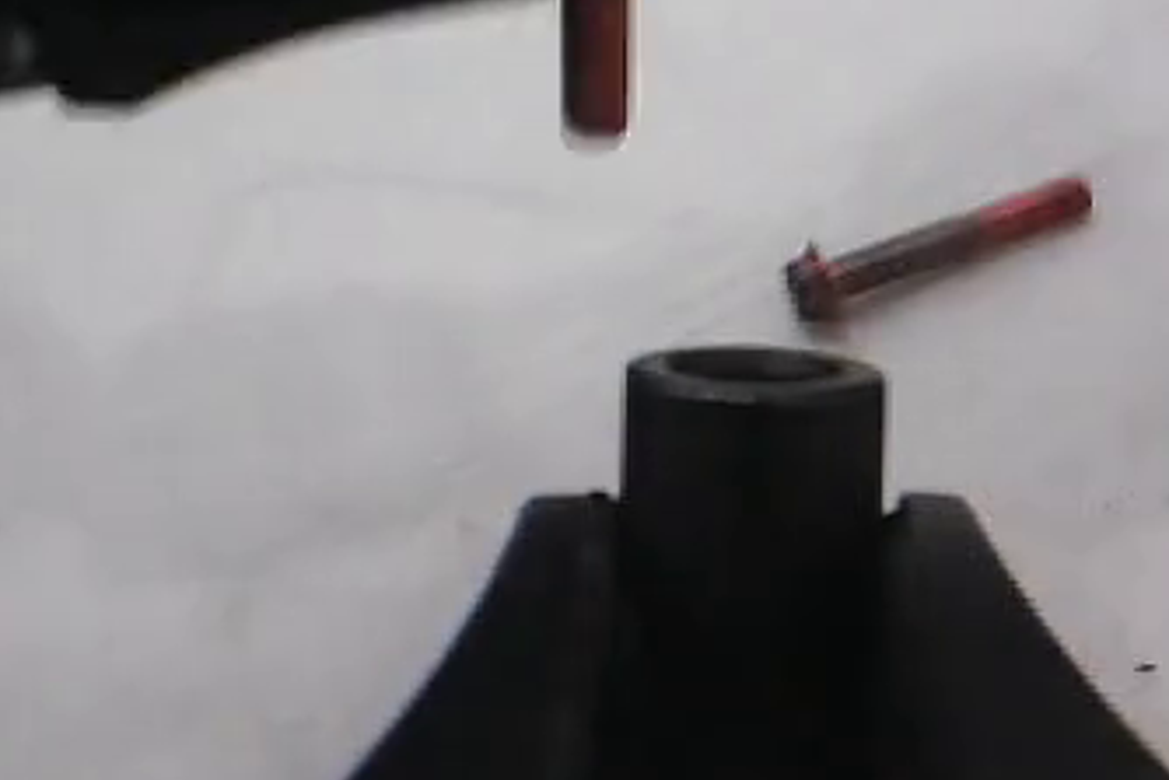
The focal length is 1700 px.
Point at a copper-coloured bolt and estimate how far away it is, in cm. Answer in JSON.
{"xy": [827, 281], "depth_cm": 39.2}
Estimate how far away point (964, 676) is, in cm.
9.3
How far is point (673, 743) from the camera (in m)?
0.109
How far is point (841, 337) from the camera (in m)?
0.392
